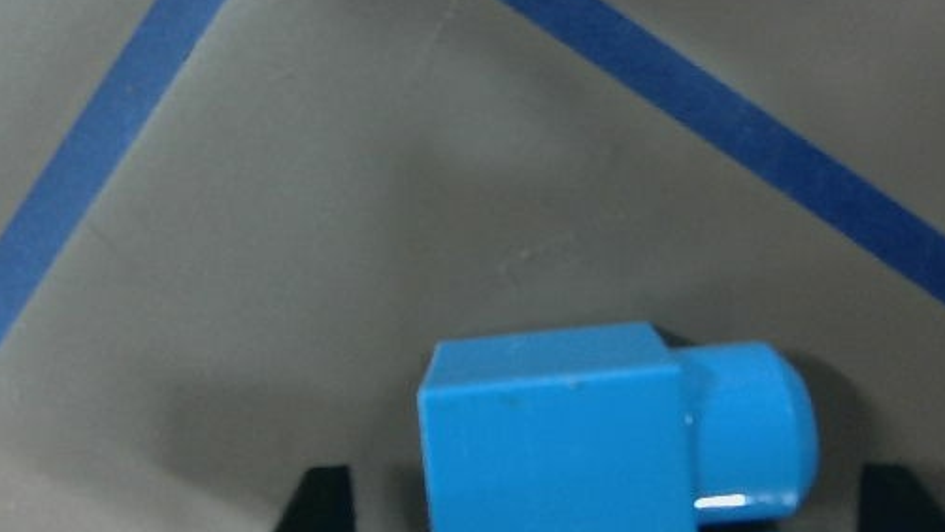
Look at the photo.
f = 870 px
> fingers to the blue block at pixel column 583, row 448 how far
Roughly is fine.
2 in
